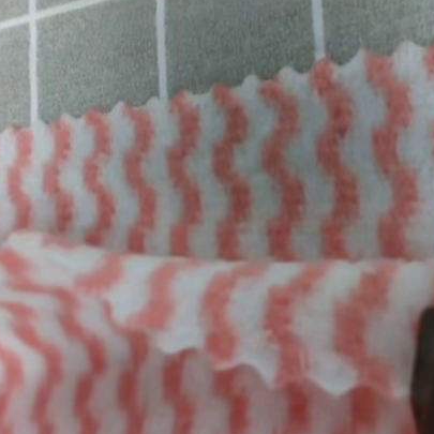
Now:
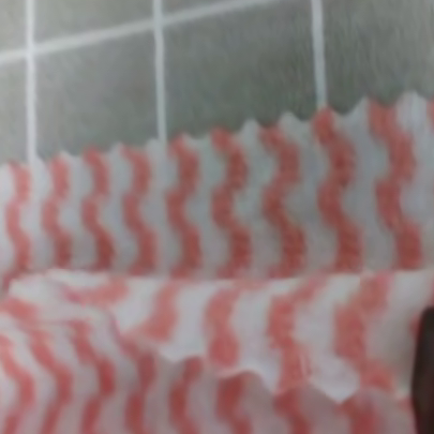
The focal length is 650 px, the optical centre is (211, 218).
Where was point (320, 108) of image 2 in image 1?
[319, 59]
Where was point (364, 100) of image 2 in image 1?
[362, 49]
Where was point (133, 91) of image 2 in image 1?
[133, 51]
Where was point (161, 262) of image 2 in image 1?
[161, 219]
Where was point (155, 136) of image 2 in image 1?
[157, 94]
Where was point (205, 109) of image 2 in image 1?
[204, 65]
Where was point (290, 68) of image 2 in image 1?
[289, 21]
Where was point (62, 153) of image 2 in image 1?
[64, 115]
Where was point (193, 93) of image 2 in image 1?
[193, 50]
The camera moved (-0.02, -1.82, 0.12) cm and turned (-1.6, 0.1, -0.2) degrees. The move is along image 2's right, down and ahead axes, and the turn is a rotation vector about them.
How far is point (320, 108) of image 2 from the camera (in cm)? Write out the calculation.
In image 1: (319, 59)
Lens distortion: small
Corrected for the turn = (319, 59) rotated by (1.6, -0.1, 0.2) degrees = (319, 40)
Disparity in y = 40 - 108 = -68 px
Pixels from centre = 40 - 218 = -178 px
Depth = (focal length * move down - pixels from centre * move ahead) / disparity = (650 * (-1.82) - (-178) * 0.12) / (-68) = (-1183 - (-21.36)) / (-68) = -1161.64 / (-68) = 17.1 cm
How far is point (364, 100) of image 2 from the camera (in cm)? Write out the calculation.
In image 1: (362, 49)
Lens distortion: small
Corrected for the turn = (362, 49) rotated by (1.6, -0.1, 0.2) degrees = (363, 30)
Disparity in y = 30 - 100 = -70 px
Pixels from centre = 30 - 218 = -188 px
Depth = (focal length * move down - pixels from centre * move ahead) / disparity = (650 * (-1.82) - (-188) * 0.12) / (-70) = (-1183 - (-22.56)) / (-70) = -1160.44 / (-70) = 16.6 cm
